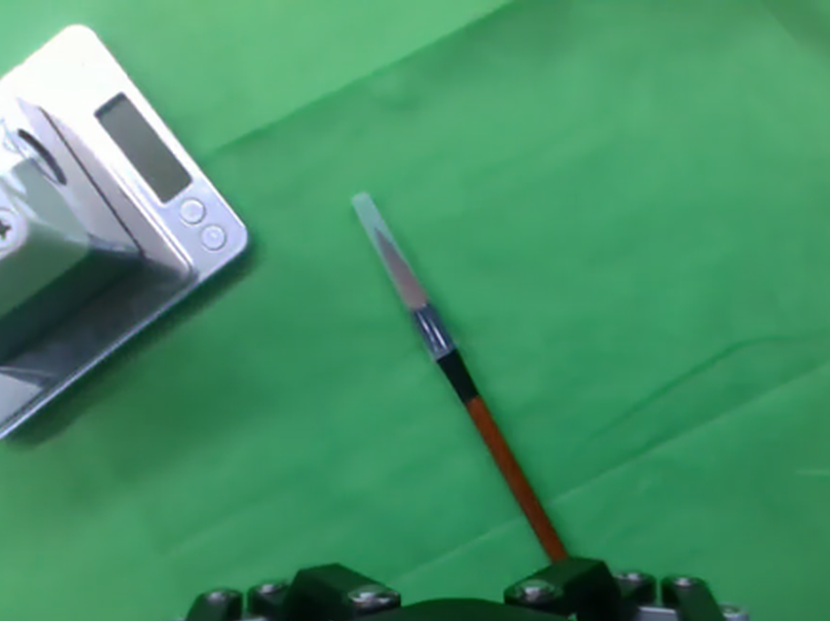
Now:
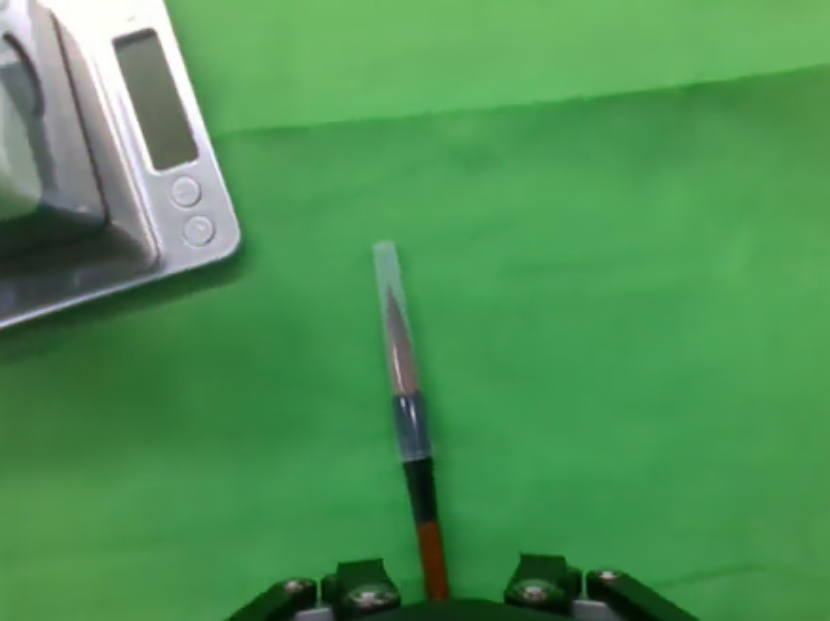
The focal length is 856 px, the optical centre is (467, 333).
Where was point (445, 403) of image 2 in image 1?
[454, 305]
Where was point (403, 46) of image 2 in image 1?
[319, 35]
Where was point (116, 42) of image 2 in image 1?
[98, 114]
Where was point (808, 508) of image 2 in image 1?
[773, 284]
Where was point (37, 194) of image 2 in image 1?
[85, 240]
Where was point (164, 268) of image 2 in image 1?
[198, 276]
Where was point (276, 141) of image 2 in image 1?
[247, 147]
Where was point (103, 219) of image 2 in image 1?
[138, 253]
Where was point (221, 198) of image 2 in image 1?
[221, 206]
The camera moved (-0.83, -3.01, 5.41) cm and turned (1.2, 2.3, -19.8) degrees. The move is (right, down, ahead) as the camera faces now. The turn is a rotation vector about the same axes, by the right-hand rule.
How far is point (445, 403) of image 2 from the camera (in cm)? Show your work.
Same point in image 1: (454, 305)
Lens distortion: small
Corrected for the turn = (454, 305) rotated by (-1.2, -2.3, 19.8) degrees = (427, 314)
Disparity in y = 314 - 403 = -89 px
Pixels from centre = 314 - 333 = -19 px
Depth = (focal length * move down - pixels from centre * move ahead) / disparity = (856 * (-3.01) - (-19) * 5.41) / (-89) = (-2576.56 - (-102.79)) / (-89) = -2473.77 / (-89) = 27.8 cm
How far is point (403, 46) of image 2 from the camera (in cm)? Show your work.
Same point in image 1: (319, 35)
Lens distortion: small
Corrected for the turn = (319, 35) rotated by (-1.2, -2.3, 19.8) degrees = (392, 15)
Disparity in y = 15 - 46 = -31 px
Pixels from centre = 15 - 333 = -318 px
Depth = (focal length * move down - pixels from centre * move ahead) / disparity = (856 * (-3.01) - (-318) * 5.41) / (-31) = (-2576.56 - (-1720.38)) / (-31) = -856.18 / (-31) = 27.6 cm
